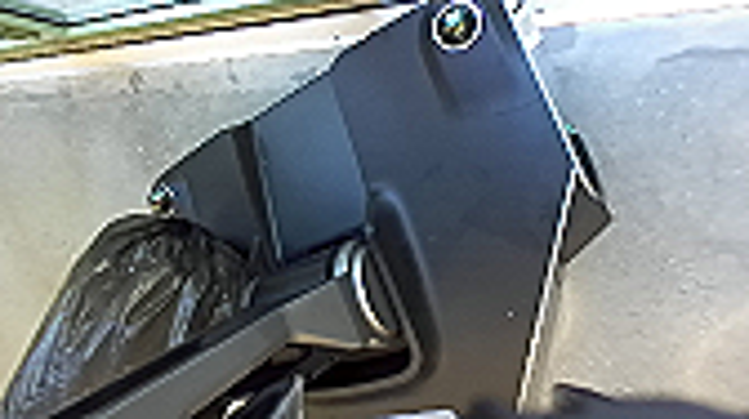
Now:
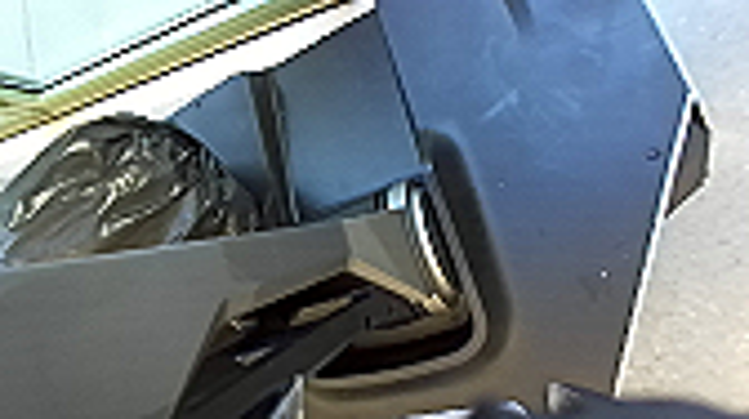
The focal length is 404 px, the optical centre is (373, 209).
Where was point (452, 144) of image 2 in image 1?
[394, 204]
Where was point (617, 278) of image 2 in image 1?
[520, 318]
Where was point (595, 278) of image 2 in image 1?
[503, 318]
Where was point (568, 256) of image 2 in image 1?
[483, 299]
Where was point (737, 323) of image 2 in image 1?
[673, 320]
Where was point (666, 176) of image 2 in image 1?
[555, 237]
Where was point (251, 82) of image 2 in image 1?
[235, 138]
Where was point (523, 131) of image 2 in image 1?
[449, 194]
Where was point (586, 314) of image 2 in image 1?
[497, 345]
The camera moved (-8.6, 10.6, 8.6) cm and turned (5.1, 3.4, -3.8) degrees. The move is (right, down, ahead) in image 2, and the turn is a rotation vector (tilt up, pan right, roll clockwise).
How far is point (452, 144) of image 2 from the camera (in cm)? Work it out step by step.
In image 1: (394, 204)
Lens distortion: small
Without the rotation = (394, 204) rotated by (-5.1, -3.4, 3.8) degrees = (369, 241)
Disparity in y = 241 - 144 = 97 px
Pixels from centre = 241 - 209 = 32 px
Depth = (focal length * move down - pixels from centre * move ahead) / disparity = (404 * 10.6 - 32 * 8.6) / 97 = (4282.4 - 275.2) / 97 = 4007.2 / 97 = 41.3 cm
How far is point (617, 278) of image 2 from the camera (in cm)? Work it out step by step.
In image 1: (520, 318)
Lens distortion: small
Without the rotation = (520, 318) rotated by (-5.1, -3.4, 3.8) degrees = (489, 364)
Disparity in x = 489 - 617 = -128 px
Pixels from centre = 489 - 373 = 116 px
Depth = (focal length * move right - pixels from centre * move ahead) / disparity = (404 * (-8.6) - 116 * 8.6) / (-128) = (-3474.4 - 997.6) / (-128) = -4472 / (-128) = 34.9 cm
